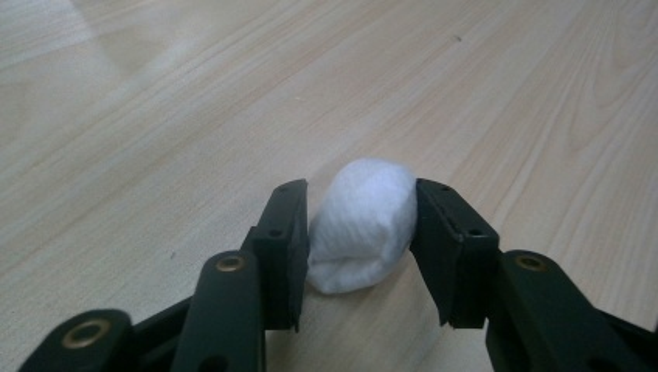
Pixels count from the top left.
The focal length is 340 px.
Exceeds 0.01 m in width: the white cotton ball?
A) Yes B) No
A
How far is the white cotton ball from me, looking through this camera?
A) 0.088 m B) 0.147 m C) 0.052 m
A
